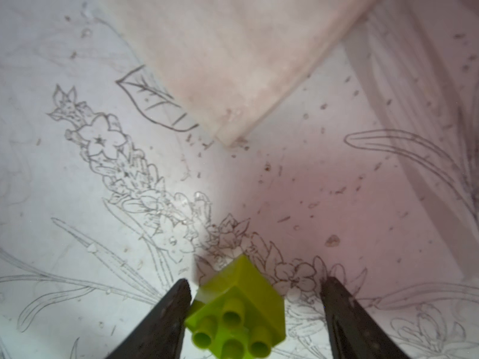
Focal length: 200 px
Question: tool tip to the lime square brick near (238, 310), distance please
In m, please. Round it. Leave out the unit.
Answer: 0.02

